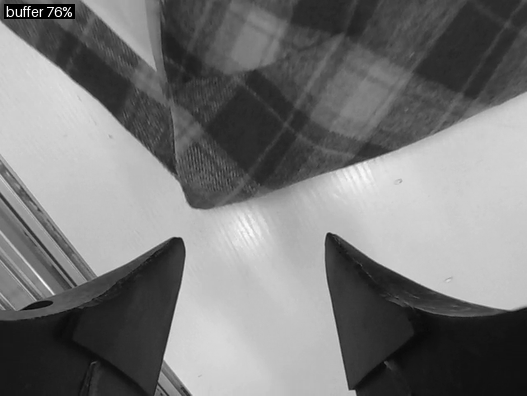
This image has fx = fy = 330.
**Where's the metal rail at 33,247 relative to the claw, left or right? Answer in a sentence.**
The answer is left.

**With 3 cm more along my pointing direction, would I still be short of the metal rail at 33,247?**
Yes.

